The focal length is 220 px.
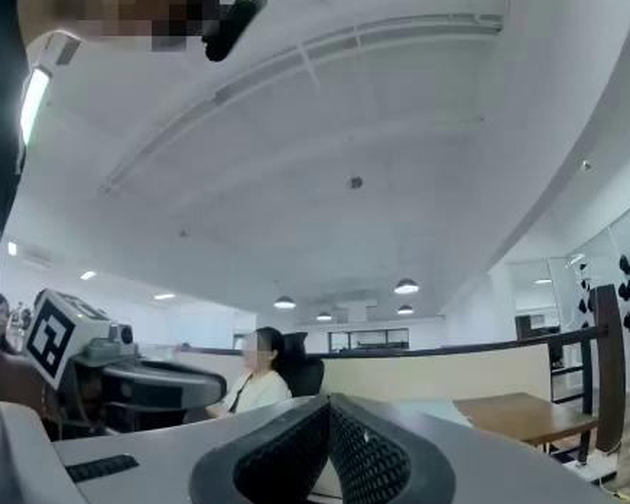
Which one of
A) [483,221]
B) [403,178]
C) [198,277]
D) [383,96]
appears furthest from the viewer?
[198,277]

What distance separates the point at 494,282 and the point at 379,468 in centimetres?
399.0

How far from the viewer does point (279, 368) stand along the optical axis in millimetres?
1047

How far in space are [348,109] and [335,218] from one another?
1.947m

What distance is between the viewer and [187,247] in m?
4.060

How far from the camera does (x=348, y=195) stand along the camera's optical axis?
138.98 inches

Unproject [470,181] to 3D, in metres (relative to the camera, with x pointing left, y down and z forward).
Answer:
(-2.296, -1.147, 2.843)

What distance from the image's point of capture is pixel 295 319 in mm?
6707

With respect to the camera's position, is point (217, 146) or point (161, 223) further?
point (161, 223)

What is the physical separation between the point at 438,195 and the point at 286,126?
101.23 inches

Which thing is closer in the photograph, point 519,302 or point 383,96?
point 383,96

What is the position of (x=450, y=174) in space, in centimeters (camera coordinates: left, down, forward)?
(-202.2, -125.6, 297.9)

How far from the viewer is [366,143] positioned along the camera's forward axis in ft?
8.998

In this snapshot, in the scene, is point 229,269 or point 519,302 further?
point 229,269

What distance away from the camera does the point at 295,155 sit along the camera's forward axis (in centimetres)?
294.1

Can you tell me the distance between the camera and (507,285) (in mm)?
2697

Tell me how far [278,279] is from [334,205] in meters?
3.008

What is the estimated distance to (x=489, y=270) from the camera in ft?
9.530

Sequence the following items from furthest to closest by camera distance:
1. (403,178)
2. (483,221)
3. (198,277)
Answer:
1. (198,277)
2. (403,178)
3. (483,221)

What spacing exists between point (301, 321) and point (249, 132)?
5550mm

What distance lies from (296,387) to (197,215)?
3827 millimetres

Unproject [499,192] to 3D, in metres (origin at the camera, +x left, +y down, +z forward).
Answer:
(-2.084, -0.766, 2.047)

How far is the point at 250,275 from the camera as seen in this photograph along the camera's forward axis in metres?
5.440
